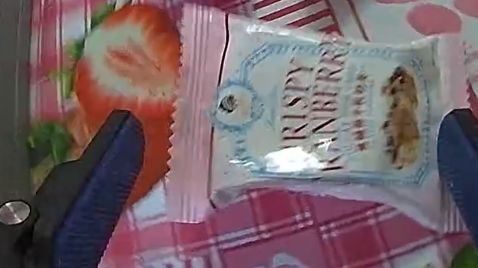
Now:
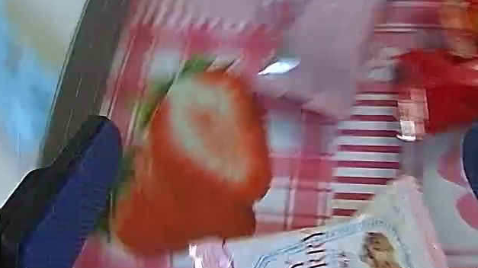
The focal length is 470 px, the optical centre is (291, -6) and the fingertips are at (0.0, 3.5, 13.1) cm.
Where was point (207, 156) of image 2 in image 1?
[135, 89]
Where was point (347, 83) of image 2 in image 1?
out of view
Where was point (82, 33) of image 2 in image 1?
out of view
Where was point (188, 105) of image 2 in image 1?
[105, 51]
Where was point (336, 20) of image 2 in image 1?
out of view
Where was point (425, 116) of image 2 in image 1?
out of view
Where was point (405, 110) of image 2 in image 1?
out of view
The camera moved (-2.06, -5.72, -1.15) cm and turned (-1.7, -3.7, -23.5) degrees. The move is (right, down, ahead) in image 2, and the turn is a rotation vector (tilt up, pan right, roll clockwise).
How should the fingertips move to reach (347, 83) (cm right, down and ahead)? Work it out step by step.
Same point in image 1: out of view, so can't triangulate
Estimated depth ≈ 17.5 cm
Right of the camera = (x − centre x) × depth ÷ focal length = (347 − 291) × 17.5 ÷ 470 = 2.1 cm
Down from the camera = (y − centre y) × depth ÷ focal length = (83 − (-6)) × 17.5 ÷ 470 = 3.3 cm
Offset = (right, down, depth) − fingertips = (2.1, 3.3, 17.5) − (0.0, 3.5, 13.1) = (2.1, -0.2, 4.4) cm
Between the fingers? no
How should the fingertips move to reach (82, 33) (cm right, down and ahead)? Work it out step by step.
Same point in image 1: out of view, so can't triangulate
Estimated depth ≈ 17.2 cm
Right of the camera ≈ -8.3 cm
Down from the camera ≈ 1.5 cm
Offset = (right, down, depth) − fingertips = (-8.3, 1.5, 17.2) − (0.0, 3.5, 13.1) = (-8.3, -2.0, 4.1) cm
Between the fingers? no
